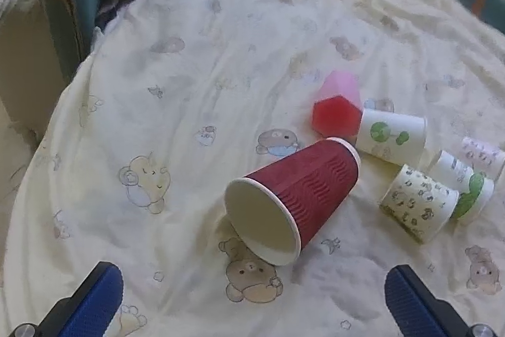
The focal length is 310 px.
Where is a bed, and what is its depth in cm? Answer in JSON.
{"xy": [301, 20], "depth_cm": 57.7}
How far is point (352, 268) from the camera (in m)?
0.277
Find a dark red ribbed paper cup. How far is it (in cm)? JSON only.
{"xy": [298, 197], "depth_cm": 23.5}
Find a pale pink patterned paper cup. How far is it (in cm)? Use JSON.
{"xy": [484, 155], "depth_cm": 32.7}
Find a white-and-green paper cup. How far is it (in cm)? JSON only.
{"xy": [464, 183], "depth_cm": 29.9}
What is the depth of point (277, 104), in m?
0.405
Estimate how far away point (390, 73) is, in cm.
48.6
